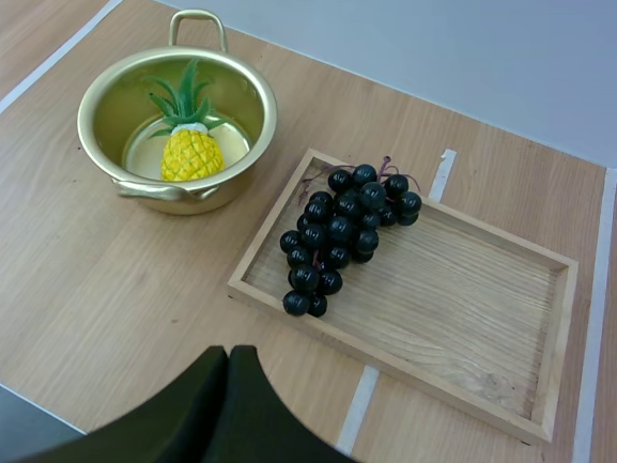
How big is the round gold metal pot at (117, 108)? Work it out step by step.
Real span ≈ 15.9 cm
Opposite edges: (130, 57), (237, 194)
Span in the image = √((237 − 130)² + (194 − 57)²) = 174 px
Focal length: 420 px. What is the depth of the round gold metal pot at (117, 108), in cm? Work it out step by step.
Distance = focal length × real span ÷ span in the image = 420 × 15.9 ÷ 174 = 38.4 cm
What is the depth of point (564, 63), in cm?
41.9
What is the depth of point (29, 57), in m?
0.473
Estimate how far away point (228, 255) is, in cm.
37.1
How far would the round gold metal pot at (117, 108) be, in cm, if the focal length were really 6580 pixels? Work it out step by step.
Distance = focal length × real span ÷ span in the image = 6580 × 15.9 ÷ 174 = 601.3 cm
